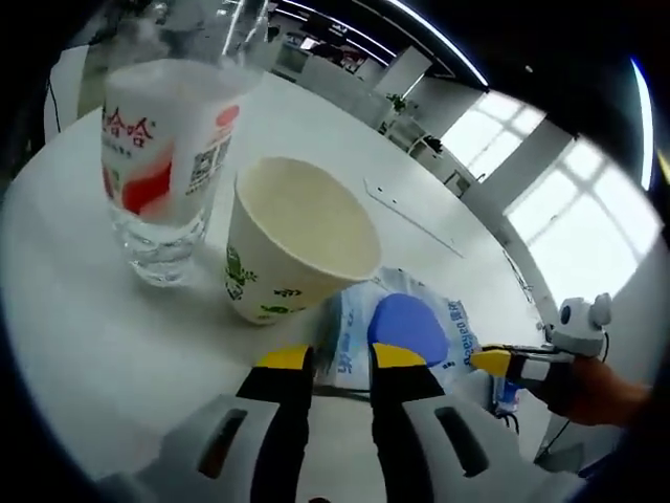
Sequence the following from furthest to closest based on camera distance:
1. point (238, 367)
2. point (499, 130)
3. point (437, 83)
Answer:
point (437, 83)
point (499, 130)
point (238, 367)

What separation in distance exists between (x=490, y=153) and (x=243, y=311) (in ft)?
12.529

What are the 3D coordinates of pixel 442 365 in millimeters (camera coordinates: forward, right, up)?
(188, 103, -118)

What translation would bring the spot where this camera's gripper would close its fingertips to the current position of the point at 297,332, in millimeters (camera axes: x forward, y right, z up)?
(15, -27, -5)

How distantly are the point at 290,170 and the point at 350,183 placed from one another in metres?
0.230

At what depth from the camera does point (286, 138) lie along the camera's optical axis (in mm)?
304

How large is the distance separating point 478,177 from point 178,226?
352.3cm

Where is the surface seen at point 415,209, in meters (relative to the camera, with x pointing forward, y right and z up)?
(0.435, 0.151, 0.083)

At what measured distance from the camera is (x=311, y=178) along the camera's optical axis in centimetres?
11.2

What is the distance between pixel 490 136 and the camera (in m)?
2.698

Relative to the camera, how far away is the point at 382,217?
0.318 metres

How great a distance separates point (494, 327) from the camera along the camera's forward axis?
35.3 cm

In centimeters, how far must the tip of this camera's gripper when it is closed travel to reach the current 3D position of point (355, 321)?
3.2

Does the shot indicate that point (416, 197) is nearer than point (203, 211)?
No

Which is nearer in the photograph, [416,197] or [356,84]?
[416,197]

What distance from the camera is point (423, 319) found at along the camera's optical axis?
0.669ft

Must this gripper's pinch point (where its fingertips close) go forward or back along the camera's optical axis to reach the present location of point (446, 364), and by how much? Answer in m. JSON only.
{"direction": "forward", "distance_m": 0.066}

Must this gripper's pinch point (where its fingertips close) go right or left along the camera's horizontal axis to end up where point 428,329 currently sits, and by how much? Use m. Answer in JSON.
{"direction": "right", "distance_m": 0.090}

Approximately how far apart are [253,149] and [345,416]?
286 mm

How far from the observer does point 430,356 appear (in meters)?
0.180

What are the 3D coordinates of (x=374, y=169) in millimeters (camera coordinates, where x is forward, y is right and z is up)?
(439, 68, 168)

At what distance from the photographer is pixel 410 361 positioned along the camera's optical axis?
8.8cm

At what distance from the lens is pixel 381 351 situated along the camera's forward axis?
0.096 meters

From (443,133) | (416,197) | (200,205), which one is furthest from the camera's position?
(443,133)

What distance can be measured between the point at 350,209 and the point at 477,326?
32.9 centimetres

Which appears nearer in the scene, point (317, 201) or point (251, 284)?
point (251, 284)

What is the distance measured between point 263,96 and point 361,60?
6252mm
